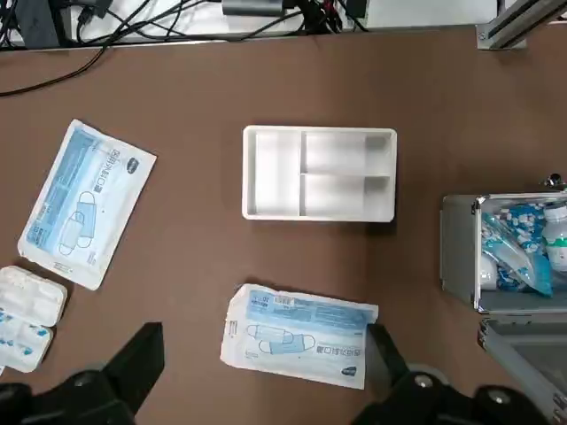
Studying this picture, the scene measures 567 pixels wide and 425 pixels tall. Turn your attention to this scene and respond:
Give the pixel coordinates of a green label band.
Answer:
(559,241)

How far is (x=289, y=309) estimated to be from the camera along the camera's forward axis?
1.840 ft

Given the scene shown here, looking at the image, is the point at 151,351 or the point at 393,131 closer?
the point at 151,351

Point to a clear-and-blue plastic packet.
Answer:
[516, 252]

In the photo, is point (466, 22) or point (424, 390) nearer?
point (424, 390)

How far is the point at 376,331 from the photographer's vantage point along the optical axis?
0.129 m

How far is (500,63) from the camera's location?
1.811 ft

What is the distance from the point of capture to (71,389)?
9.2 centimetres

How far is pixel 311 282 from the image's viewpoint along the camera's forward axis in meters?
0.572

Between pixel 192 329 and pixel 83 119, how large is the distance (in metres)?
0.393

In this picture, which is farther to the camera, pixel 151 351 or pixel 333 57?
pixel 333 57

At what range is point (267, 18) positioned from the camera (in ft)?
1.798

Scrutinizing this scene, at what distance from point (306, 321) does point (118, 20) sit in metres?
0.578

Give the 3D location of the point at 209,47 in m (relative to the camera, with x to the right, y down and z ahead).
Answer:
(-0.122, -0.276, 0.553)

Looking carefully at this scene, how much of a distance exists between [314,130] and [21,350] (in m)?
0.607

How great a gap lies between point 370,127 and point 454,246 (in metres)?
0.227

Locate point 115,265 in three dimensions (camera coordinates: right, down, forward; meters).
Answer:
(-0.283, 0.080, 0.572)

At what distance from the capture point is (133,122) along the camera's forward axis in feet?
1.838

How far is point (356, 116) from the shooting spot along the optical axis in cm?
55.8
